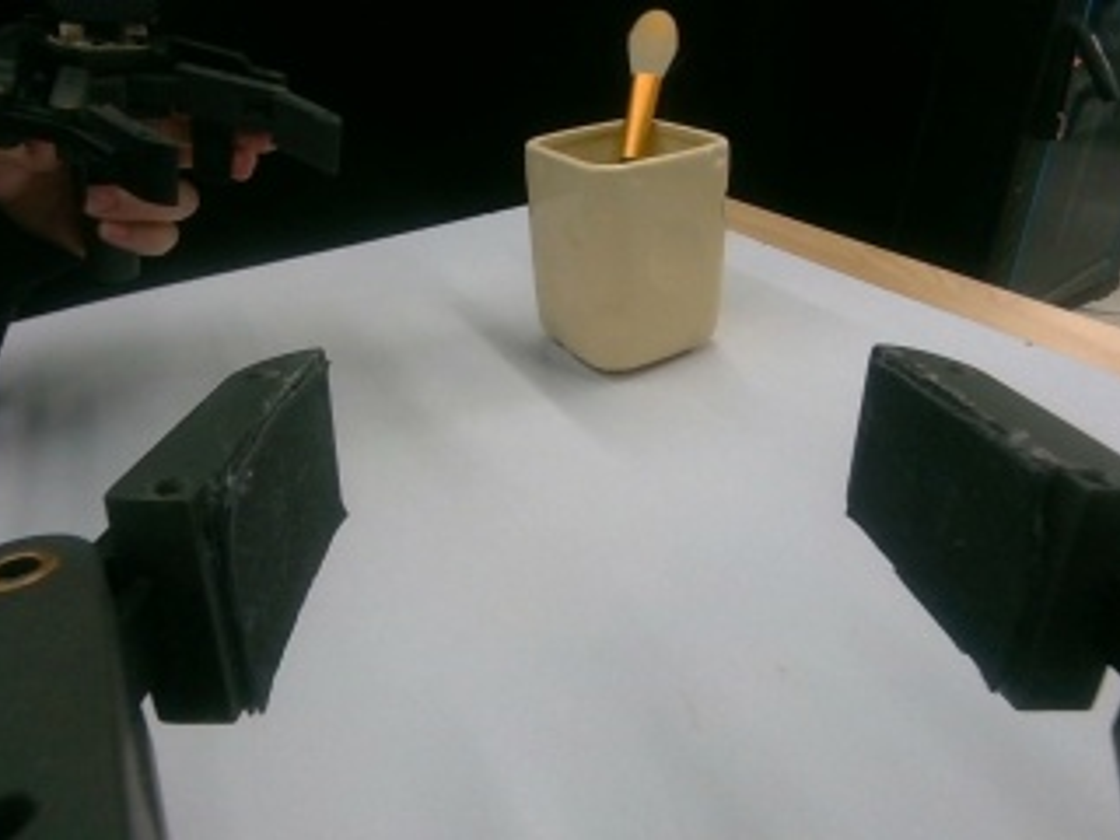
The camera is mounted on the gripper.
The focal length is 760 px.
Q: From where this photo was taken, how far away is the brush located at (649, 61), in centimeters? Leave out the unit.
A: 39.0
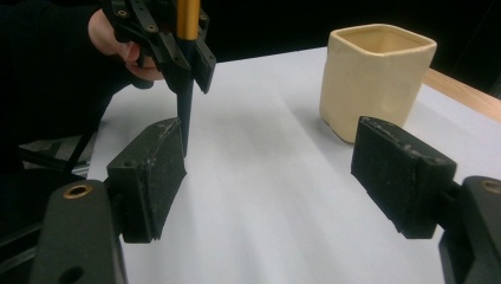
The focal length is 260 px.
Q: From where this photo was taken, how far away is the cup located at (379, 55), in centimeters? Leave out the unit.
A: 22.8
